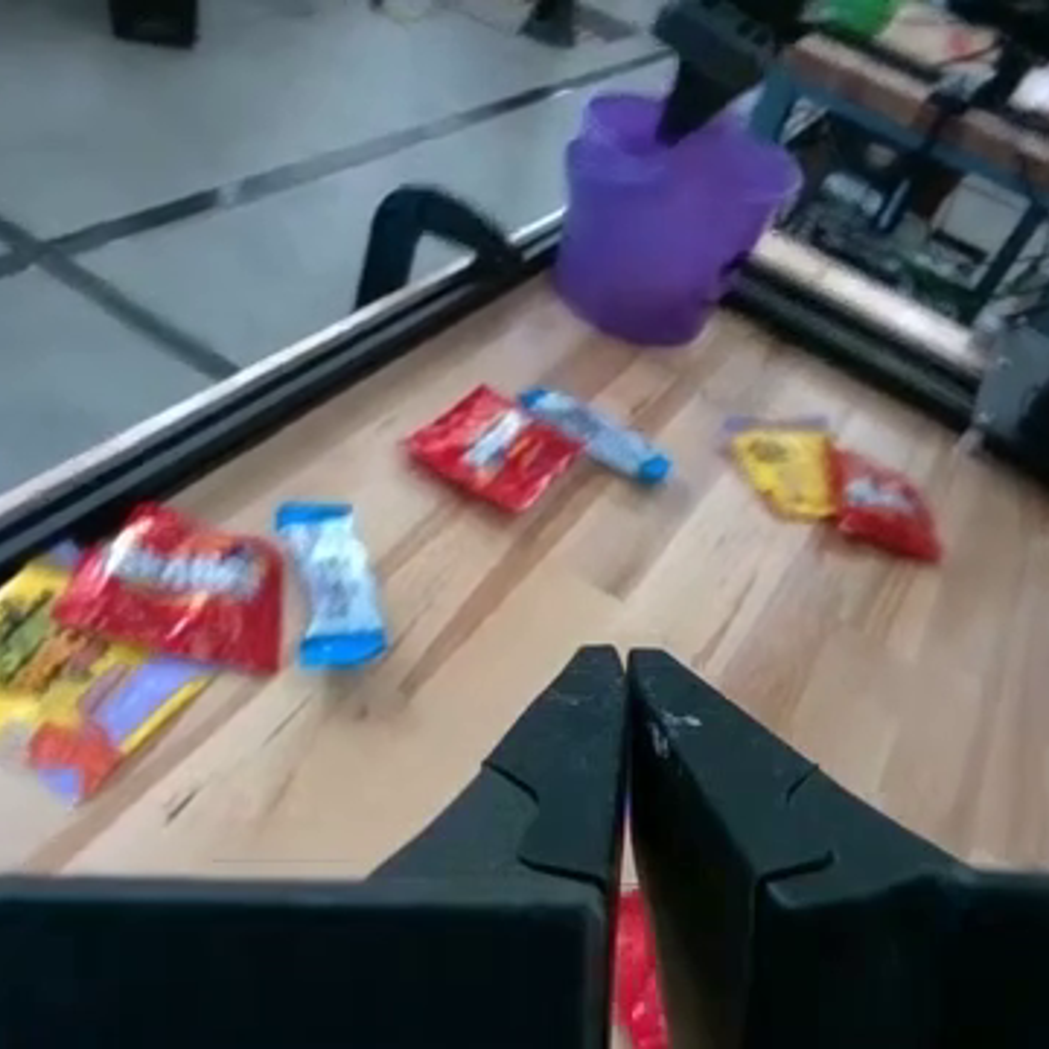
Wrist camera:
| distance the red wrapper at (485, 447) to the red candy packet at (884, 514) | 23.5 cm |
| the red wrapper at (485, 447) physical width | 6.6 cm |
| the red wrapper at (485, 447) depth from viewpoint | 48.2 cm |
